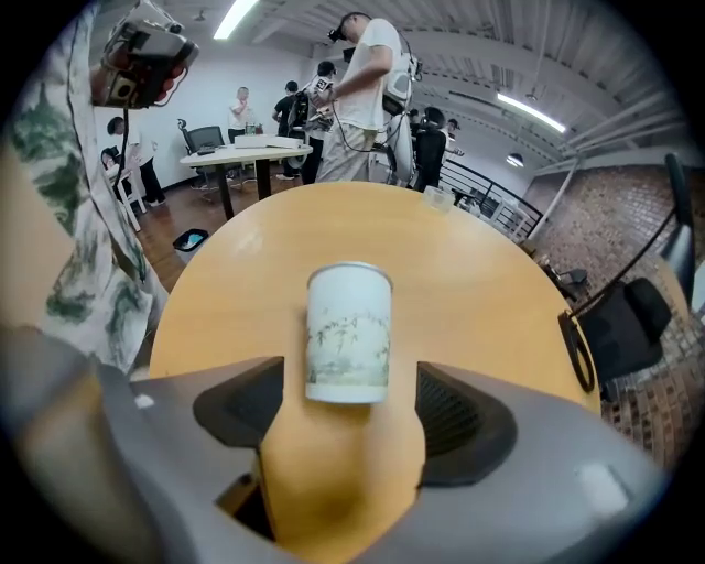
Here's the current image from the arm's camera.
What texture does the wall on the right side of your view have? It has a rough brick texture.
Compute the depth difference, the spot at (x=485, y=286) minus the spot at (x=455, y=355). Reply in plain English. Approximately 9.7 centimetres.
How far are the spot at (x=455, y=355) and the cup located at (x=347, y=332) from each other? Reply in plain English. approx 14.1 centimetres
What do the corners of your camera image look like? Black, from the round fisheye view
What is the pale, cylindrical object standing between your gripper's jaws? A paper cup
